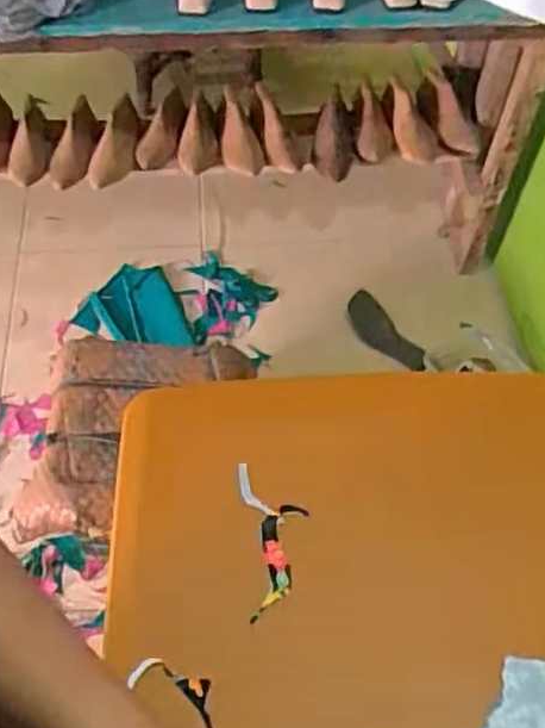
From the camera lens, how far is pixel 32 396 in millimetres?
1450

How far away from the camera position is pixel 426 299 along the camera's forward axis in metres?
1.570

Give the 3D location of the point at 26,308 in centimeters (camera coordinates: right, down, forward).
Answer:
(-50.6, -11.6, 160.5)

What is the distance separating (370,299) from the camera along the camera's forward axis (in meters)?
1.513

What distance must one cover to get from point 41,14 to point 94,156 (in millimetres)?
359

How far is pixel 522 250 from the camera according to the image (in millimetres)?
1524

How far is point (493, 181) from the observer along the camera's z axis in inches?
58.75

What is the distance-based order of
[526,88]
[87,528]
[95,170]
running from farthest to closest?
1. [95,170]
2. [526,88]
3. [87,528]

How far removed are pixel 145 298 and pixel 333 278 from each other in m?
0.387

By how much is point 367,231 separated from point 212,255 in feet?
1.059

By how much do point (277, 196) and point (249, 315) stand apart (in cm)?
24.4

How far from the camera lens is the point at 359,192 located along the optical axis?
158.0 cm

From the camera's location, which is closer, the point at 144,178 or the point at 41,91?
the point at 144,178

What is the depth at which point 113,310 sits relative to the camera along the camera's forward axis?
63.93 inches

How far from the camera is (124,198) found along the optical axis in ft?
5.531

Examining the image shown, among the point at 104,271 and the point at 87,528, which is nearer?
the point at 87,528

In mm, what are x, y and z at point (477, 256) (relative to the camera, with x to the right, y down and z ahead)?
(413, -217, 1616)

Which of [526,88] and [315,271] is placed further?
[315,271]

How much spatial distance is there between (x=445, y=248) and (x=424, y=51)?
428 millimetres

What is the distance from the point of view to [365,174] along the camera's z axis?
5.003 ft

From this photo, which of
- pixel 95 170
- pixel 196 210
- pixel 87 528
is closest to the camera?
pixel 87 528

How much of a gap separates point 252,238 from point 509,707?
1.220m

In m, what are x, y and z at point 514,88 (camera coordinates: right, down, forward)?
(0.406, -0.463, 1.348)
